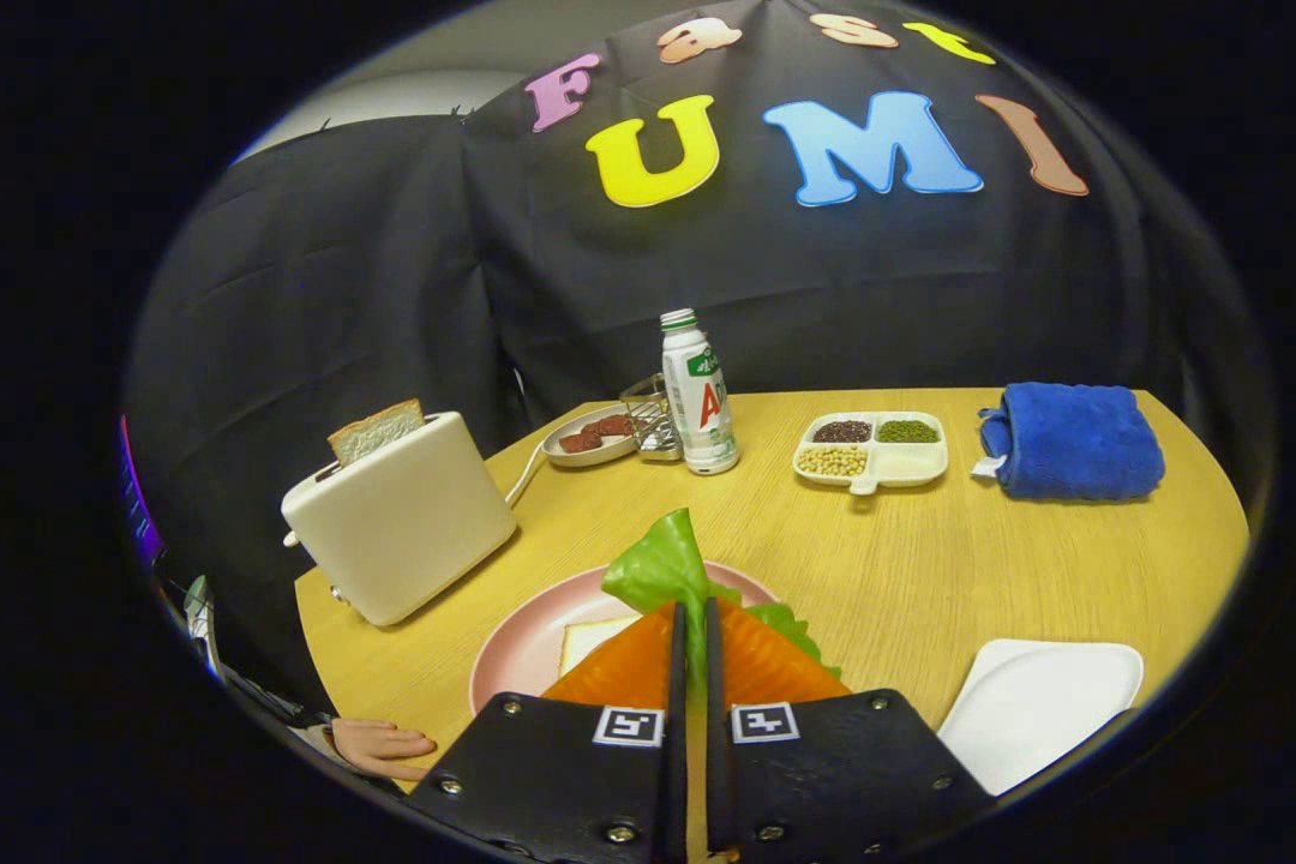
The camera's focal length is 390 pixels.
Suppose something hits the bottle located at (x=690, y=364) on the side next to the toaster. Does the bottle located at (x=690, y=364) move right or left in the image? Right.
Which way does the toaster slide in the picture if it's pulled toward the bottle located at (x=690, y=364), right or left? Right.
